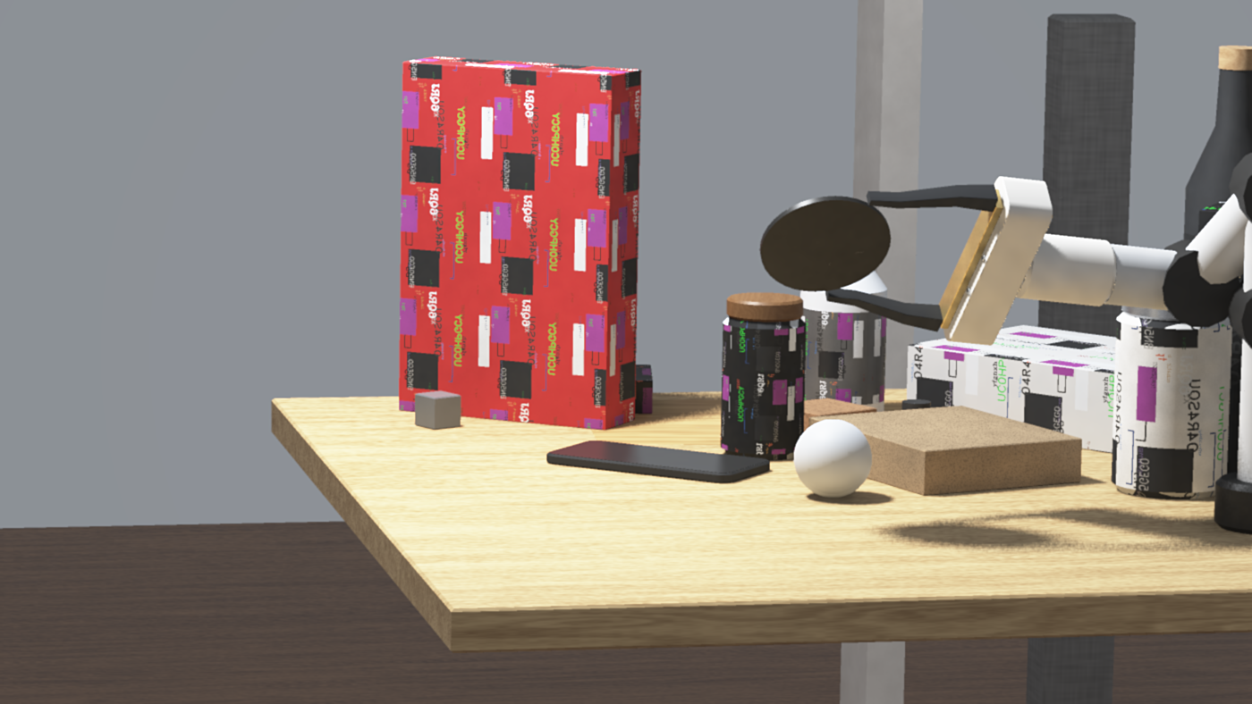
- What is the depth value of the spot at [1123, 574]?
A: 3.34 meters
B: 7.10 meters
C: 15.12 meters
- A
- What distance separates the cube at [437, 410] from the ball at [833, 458]?
A: 0.27 meters
B: 0.17 meters
C: 0.11 meters
D: 0.42 meters
- D
- How far away does the cube at [437, 410] sit from the point where this was shot?
A: 6.55 meters
B: 3.86 meters
C: 2.28 meters
- B
- Where along the depth axis is the jar at [1170, 406], counting from the camera?
A: 3.61 meters
B: 6.09 meters
- A
- distance from camera to the box at [963, 450]?
A: 11.31 meters
B: 5.30 meters
C: 3.63 meters
D: 7.74 meters
- C
